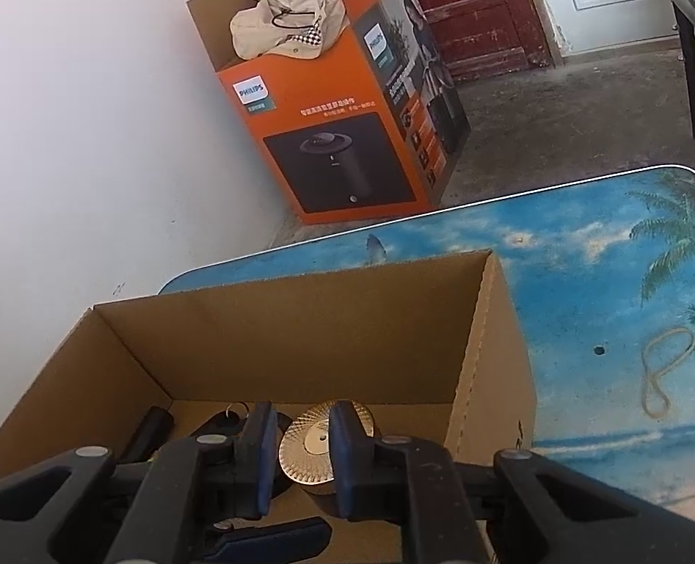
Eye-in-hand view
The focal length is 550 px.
(1) Which is farther away in this picture, the point at (565,392) or the point at (541,151)?
Solution: the point at (541,151)
(2) please estimate depth for the point at (111,59)
I need it in inches.
Solution: approximately 45.2in
(3) How far away does the point at (30,338) sit from the point where this was shot in inches?
Solution: approximately 36.7in
(4) i need the depth for the point at (64,290)
I need it in inches.
Solution: approximately 39.9in
(5) How far is the point at (220,225) from where the picture was taken in inches?
Solution: approximately 56.4in
